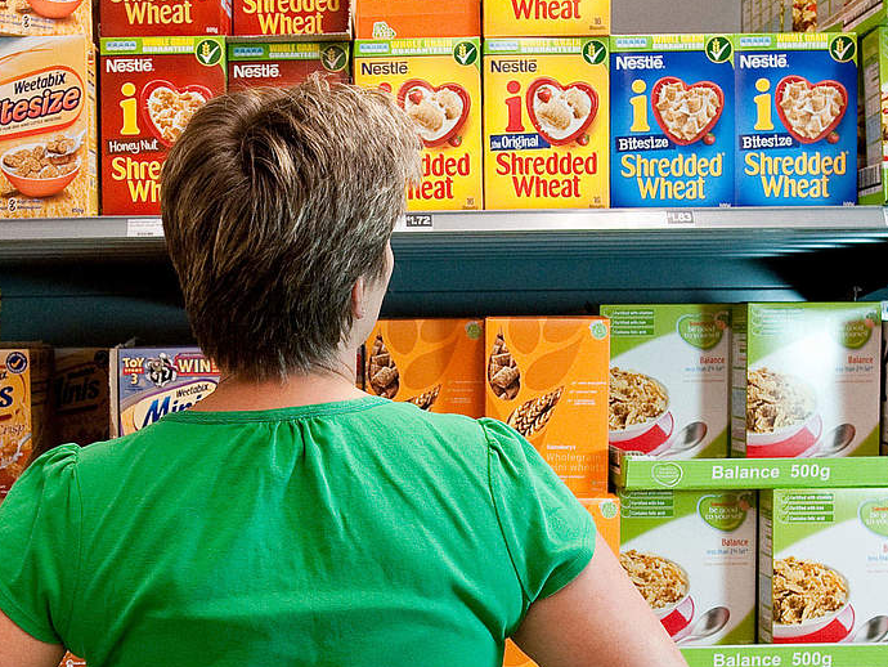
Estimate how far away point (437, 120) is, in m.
1.838
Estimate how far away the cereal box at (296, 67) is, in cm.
185.4
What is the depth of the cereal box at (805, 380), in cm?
191.7
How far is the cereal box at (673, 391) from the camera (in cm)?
197.0
